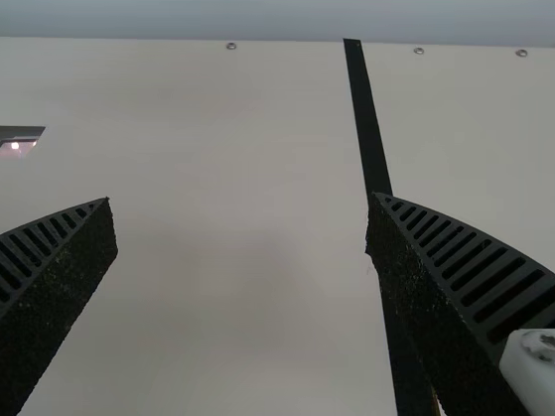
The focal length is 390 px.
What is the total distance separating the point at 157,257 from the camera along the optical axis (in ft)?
1.06

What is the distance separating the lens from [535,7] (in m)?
0.56

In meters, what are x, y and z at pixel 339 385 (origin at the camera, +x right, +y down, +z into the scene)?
(0.042, 0.120, 0.263)

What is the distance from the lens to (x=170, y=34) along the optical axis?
23.28 inches

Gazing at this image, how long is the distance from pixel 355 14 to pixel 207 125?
305 millimetres

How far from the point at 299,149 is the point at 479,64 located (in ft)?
0.98

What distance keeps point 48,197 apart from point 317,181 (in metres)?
0.26

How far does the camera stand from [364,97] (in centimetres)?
47.1

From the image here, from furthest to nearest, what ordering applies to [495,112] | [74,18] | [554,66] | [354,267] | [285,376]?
[74,18], [554,66], [495,112], [354,267], [285,376]

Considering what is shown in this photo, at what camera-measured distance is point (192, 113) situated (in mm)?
444

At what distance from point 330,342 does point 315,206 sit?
12.8cm

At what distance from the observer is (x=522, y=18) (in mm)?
573

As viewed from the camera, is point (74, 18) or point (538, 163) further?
point (74, 18)

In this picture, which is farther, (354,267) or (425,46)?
(425,46)

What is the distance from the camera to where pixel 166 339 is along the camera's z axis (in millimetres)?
280

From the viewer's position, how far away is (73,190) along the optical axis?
0.37 meters

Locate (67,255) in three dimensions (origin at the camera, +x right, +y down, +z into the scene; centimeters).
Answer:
(-5.2, 1.2, 9.4)

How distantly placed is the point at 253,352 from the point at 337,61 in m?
0.40

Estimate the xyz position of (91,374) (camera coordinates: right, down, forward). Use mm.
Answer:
(-129, 116, 263)

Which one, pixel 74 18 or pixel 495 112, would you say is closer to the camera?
pixel 495 112

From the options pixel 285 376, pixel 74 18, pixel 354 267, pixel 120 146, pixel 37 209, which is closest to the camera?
pixel 285 376

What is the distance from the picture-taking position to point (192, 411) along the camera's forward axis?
25.1 cm

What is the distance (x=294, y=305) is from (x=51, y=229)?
226mm
